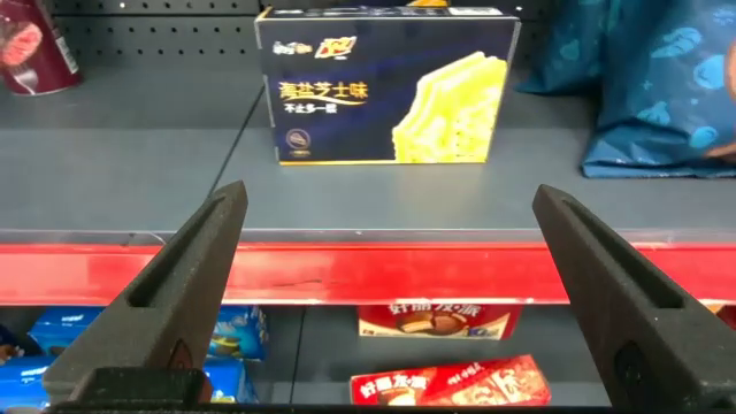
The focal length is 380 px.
1. Where along the depth axis is the dark blue box at (x=385, y=85), counting from the camera in centimeters? Answer in a sentence.
In camera coordinates, the dark blue box at (x=385, y=85) has a depth of 24.6 centimetres.
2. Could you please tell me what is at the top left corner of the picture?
It is a dark red can, only partly in view.
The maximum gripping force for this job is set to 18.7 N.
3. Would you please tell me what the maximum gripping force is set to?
The maximum gripping force is set to 18.7 N.
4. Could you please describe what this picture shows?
Two dark gripper fingers reach towards store-style shelves with a red front edge, holding packaged snacks and other goods.
